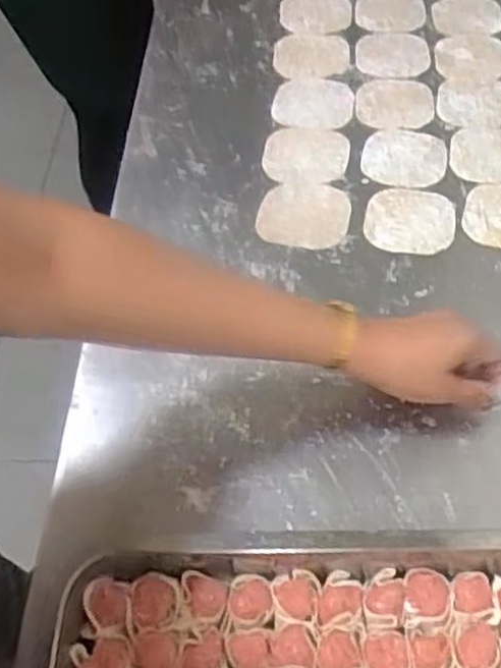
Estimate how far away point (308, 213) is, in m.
0.684
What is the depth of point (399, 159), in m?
0.728
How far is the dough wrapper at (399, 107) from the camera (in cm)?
77.5
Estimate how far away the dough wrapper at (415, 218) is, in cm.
68.3
